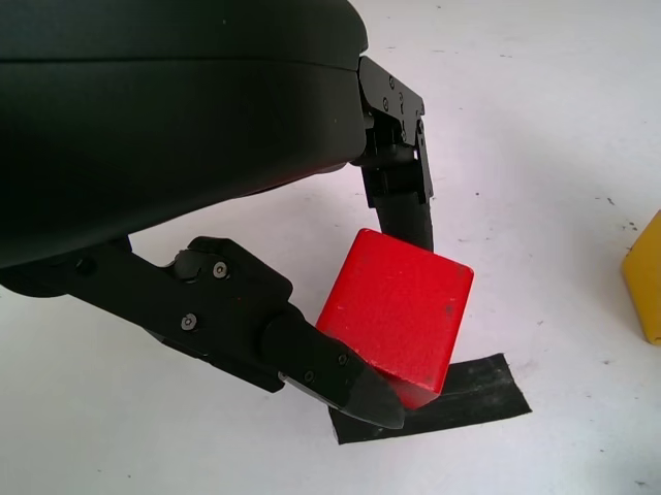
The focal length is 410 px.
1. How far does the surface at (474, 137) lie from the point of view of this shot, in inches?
12.5
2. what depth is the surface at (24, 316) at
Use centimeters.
22.9
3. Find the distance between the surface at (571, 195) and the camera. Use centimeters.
28.3
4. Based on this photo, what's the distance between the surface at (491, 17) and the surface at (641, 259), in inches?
12.6
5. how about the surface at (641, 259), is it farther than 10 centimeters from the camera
Yes.
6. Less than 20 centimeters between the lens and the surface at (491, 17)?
No.
